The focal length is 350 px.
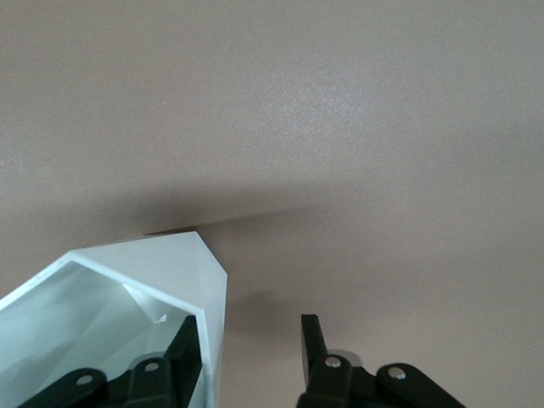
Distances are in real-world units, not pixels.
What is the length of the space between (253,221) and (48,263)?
122 millimetres

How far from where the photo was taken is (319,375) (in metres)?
0.108

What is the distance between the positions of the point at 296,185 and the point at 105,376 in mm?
129

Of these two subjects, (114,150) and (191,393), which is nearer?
(191,393)

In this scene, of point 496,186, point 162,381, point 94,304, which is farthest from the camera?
point 496,186

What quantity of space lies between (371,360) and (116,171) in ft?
0.618

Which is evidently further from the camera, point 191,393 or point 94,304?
point 94,304

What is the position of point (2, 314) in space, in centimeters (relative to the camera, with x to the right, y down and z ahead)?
(-9.6, 3.9, 12.6)

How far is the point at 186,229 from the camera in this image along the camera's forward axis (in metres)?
0.204

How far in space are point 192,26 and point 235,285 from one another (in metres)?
0.146

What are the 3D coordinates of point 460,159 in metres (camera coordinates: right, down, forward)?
(0.107, -0.026, 0.199)

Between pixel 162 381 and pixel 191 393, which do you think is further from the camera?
pixel 191 393

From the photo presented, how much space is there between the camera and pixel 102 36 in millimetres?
189

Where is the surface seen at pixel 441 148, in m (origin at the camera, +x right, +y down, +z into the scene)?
(0.096, -0.032, 0.198)

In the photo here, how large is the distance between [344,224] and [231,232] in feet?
0.214

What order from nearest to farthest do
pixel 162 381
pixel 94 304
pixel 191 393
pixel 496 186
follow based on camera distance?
pixel 162 381, pixel 191 393, pixel 94 304, pixel 496 186

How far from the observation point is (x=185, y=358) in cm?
13.1

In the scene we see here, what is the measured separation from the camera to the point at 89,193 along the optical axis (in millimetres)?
200

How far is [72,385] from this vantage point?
4.10 inches

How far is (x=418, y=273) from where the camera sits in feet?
0.682

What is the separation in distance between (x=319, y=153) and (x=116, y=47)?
124 millimetres

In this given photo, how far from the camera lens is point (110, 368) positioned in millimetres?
170

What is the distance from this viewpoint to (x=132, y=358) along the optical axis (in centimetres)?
18.3
